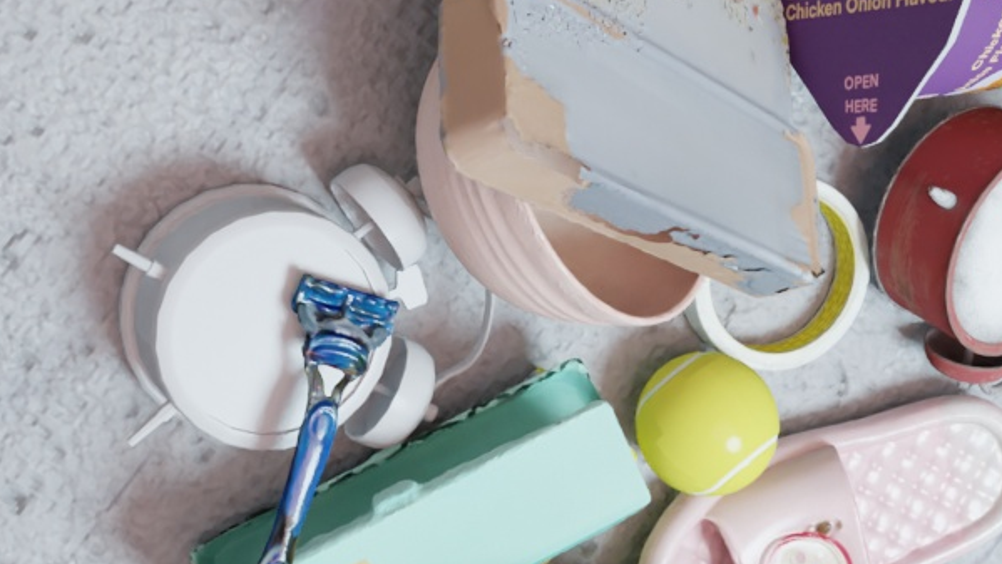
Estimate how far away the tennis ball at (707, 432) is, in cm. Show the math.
Edge pixels: (633, 423), (780, 423)
Physical span ≈ 6.7 cm
Apparent span = 780 - 633 = 147 px
Focal length ≈ 1530 px
Depth = focal length × physical span / apparent span = 1530 × 6.7 / 147 = 69.7 cm
